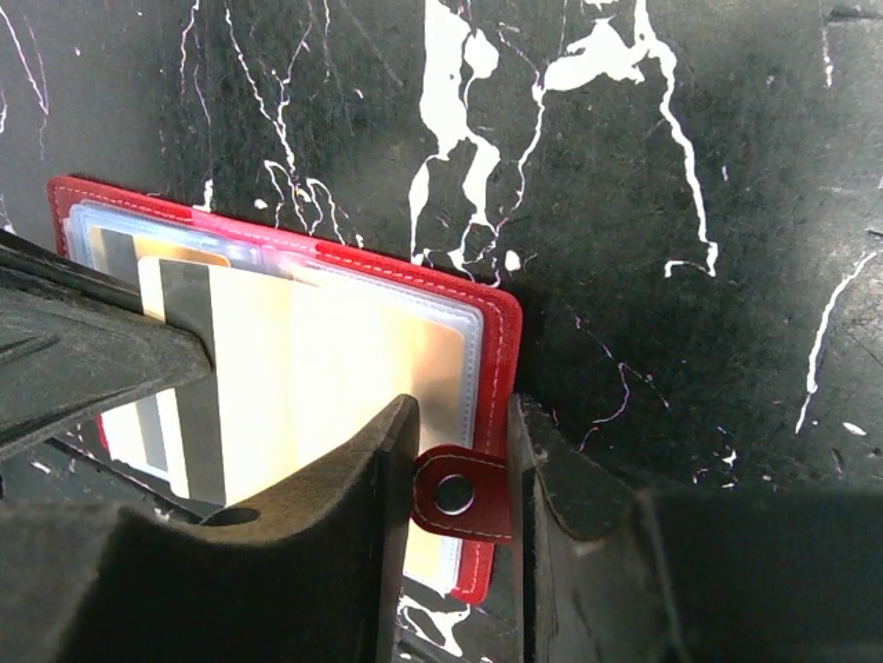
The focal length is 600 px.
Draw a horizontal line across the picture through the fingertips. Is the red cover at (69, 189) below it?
No.
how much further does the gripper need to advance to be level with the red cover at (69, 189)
Approximately 7.2 centimetres.
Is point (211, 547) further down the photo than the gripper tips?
Yes.
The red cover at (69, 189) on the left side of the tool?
Yes.
